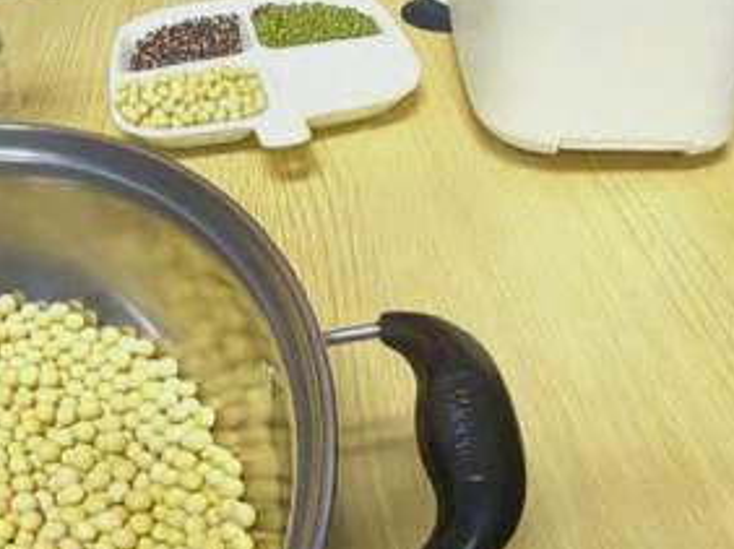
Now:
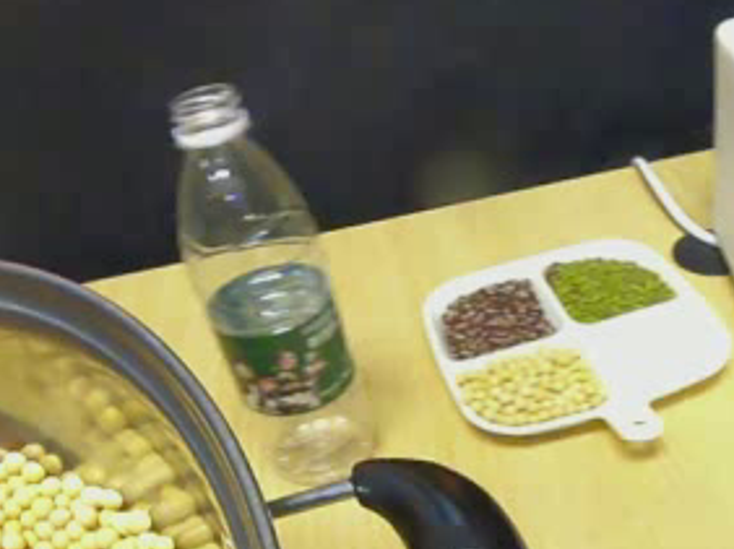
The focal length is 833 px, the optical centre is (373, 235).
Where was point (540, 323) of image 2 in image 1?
[229, 49]
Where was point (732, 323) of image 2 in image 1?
[433, 68]
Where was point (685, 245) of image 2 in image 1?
[417, 5]
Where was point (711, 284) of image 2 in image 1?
[429, 38]
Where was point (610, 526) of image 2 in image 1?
hidden
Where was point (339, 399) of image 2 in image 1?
out of view
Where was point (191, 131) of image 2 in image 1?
out of view
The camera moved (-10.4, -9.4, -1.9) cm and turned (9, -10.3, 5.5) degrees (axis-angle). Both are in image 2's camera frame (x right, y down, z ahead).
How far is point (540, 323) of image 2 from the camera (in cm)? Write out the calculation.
In image 1: (229, 49)
Lens distortion: too large to triangulate
Depth: about 47.4 cm
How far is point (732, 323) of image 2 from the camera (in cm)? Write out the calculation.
In image 1: (433, 68)
Lens distortion: too large to triangulate
Depth: about 45.6 cm
